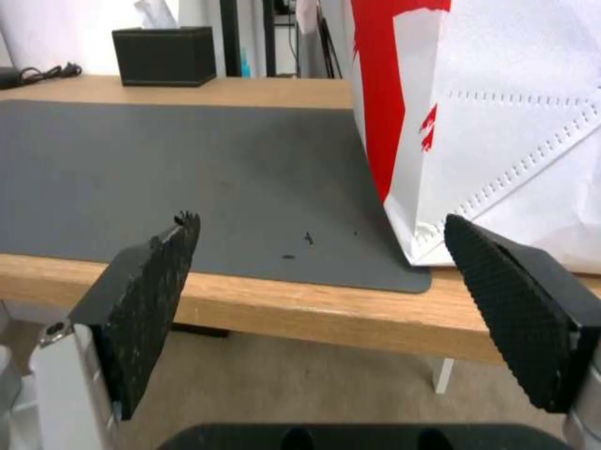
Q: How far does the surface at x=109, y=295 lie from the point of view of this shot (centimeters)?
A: 8
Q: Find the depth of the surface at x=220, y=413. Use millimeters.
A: 982
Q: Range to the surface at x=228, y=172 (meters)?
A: 0.37
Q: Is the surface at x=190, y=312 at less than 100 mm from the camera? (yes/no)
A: No.
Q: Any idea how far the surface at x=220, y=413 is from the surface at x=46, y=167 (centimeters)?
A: 79
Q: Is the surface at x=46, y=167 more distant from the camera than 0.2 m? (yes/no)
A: Yes.
